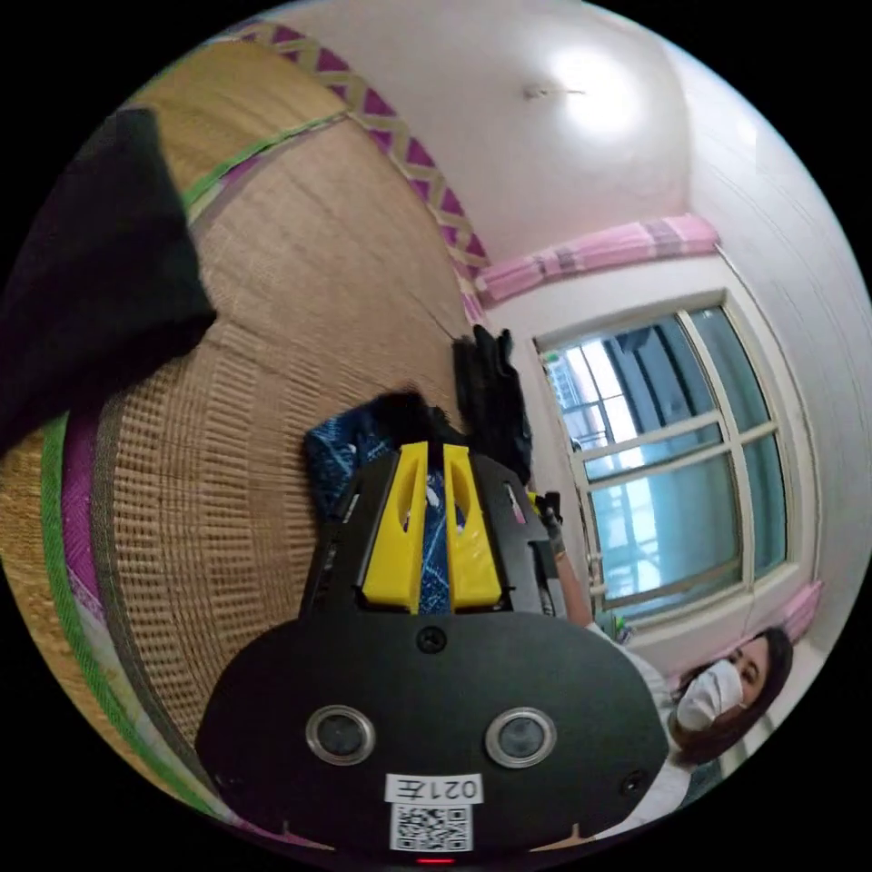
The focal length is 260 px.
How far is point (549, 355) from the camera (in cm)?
164.6
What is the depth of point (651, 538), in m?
1.26
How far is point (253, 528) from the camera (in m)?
0.17
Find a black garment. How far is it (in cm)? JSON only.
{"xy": [491, 407], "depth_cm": 60.8}
